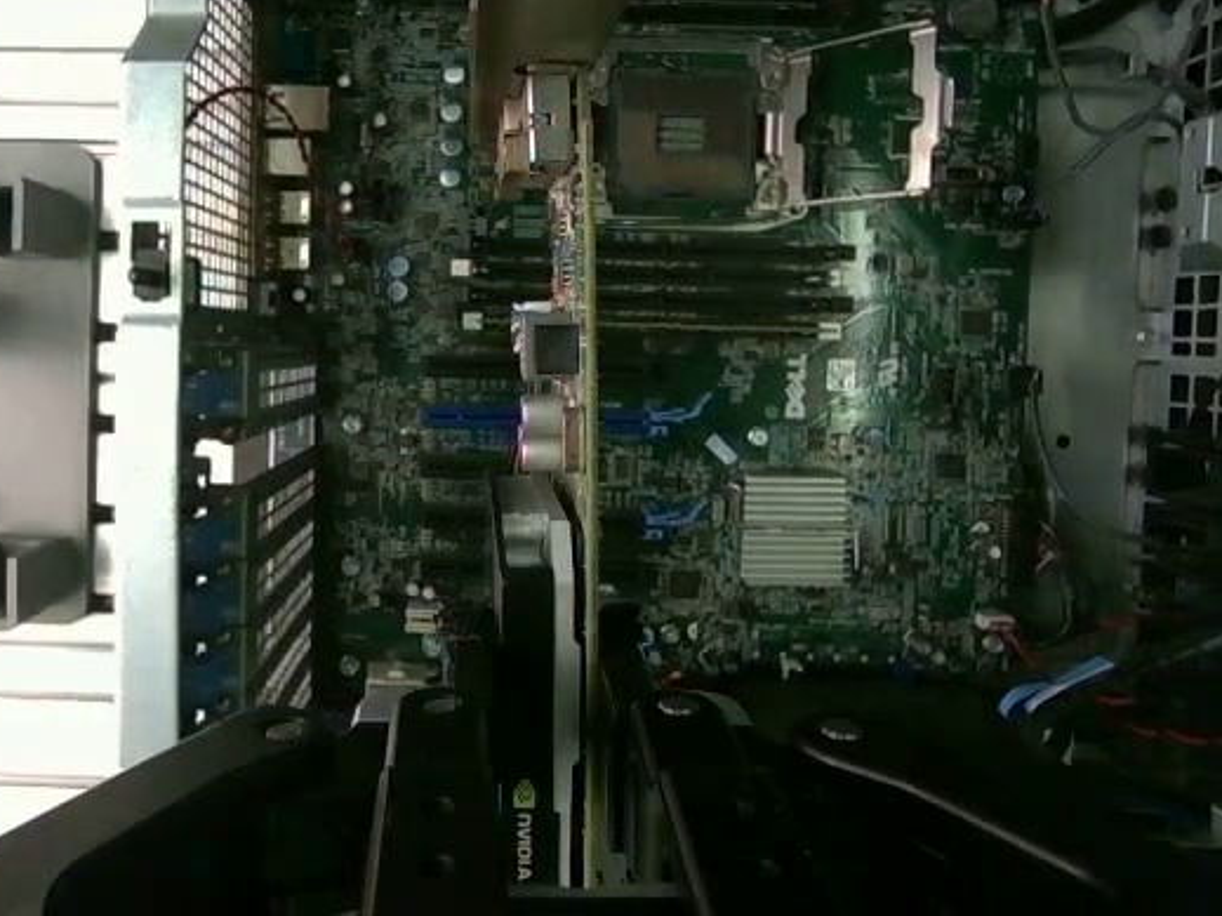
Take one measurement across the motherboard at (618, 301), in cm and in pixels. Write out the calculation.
Actual size: about 29.4 cm
Edges: (299, 309), (1024, 292)
Size in the image = sqrt((1024 - 299)^2 + (309 - 292)^2) = 725 px
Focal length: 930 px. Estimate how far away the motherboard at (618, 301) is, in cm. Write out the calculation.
Distance from the camera = focal length * actual size / size in the image = 930 * 29.4 / 725 = 37.7 cm
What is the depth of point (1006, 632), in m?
0.37
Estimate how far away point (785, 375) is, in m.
0.38
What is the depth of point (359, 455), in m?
0.38
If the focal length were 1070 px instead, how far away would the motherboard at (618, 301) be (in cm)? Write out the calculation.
Distance from the camera = focal length * actual size / size in the image = 1070 * 29.4 / 725 = 43.4 cm
